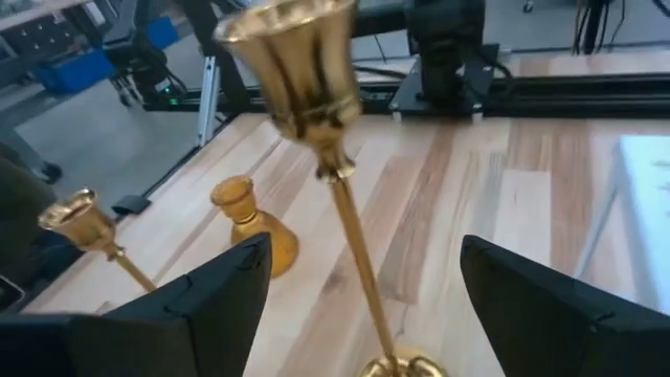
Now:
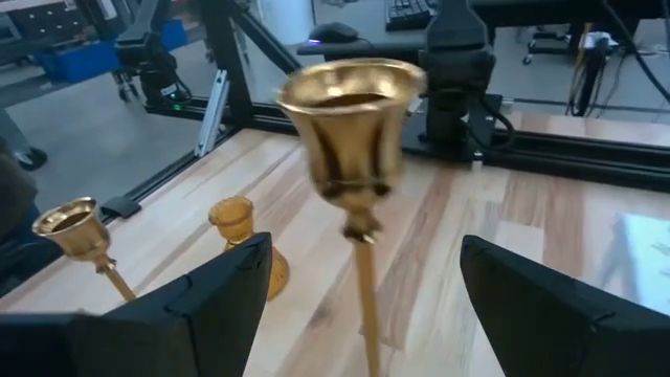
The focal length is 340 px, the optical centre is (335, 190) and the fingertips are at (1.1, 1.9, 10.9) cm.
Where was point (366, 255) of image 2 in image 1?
[344, 193]
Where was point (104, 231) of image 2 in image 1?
[107, 221]
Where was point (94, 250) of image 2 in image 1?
[101, 239]
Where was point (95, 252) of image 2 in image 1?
[103, 241]
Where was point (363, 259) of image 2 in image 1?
[342, 197]
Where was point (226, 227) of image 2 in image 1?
[230, 206]
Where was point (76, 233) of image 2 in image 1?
[80, 223]
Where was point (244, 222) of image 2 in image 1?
[246, 199]
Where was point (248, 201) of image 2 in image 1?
[248, 179]
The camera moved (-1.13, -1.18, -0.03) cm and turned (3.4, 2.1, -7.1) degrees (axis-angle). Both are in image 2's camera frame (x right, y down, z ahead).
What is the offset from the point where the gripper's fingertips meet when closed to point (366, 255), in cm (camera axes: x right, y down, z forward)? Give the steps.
In image 1: (344, 193)
Lens distortion: small
With the camera's turn undone = (344, 193) rotated by (-3.4, -2.1, 7.1) degrees = (330, 213)
Shift in y = 213 − 255 = -42 px
Pixels from centre = 213 − 190 = 23 px
Depth = (focal length × move down − pixels from centre × move ahead) / shift = (340 × (-1.18) − 23 × (-0.03)) / (-42) = (-401.2 − (-0.69)) / (-42) = -400.51 / (-42) = 9.5 cm
Right of the camera = (x − centre x) × depth / focal length = (366 − 335) × 9.5 / 340 = 0.9 cm
Down from the camera = (y − centre y) × depth / focal length = (255 − 190) × 9.5 / 340 = 1.8 cm
Offset = (right, down, depth) − fingertips = (0.9, 1.8, 9.5) − (1.1, 1.9, 10.9) = (-0.2, -0.1, -1.4) cm
Between the fingers? yes
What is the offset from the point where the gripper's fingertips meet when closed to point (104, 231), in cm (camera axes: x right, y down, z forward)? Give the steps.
In image 1: (107, 221)
Lens distortion: small
With the camera's turn undone = (107, 221) rotated by (-3.4, -2.1, 7.1) degrees = (84, 212)
Shift in x = 84 − 104 = -20 px
Pixels from centre = 84 − 335 = -251 px
Depth = (focal length × move right − pixels from centre × move ahead) / shift = (340 × (-1.13) − (-251) × (-0.03)) / (-20) = (-384.2 − 7.53) / (-20) = -391.73 / (-20) = 19.6 cm
Right of the camera ≈ -13.5 cm
Down from the camera ≈ 2.4 cm
Offset = (right, down, depth) − fingertips = (-13.5, 2.4, 19.6) − (1.1, 1.9, 10.9) = (-14.6, 0.5, 8.7) cm
Between the fingers? no
